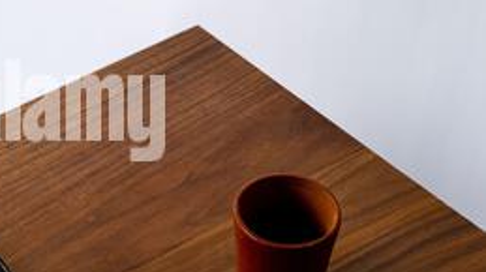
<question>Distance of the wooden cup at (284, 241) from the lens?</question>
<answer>1.38 meters</answer>
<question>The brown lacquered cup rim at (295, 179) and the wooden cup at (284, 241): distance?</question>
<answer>0.05 meters</answer>
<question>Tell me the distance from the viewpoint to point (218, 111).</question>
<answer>1.55 meters</answer>
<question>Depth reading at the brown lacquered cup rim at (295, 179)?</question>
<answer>1.38 meters</answer>
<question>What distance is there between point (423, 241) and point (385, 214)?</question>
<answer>0.04 meters</answer>
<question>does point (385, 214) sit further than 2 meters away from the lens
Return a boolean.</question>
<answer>false</answer>
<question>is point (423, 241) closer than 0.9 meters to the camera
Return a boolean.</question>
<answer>false</answer>
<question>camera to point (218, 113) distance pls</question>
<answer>1.55 meters</answer>
